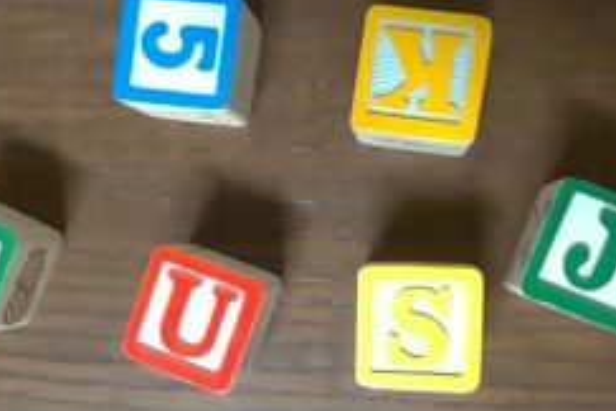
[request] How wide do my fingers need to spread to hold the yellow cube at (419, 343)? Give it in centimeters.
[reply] 3.0 cm, roughly.
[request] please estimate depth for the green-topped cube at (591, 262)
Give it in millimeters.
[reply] About 192 mm from the camera.
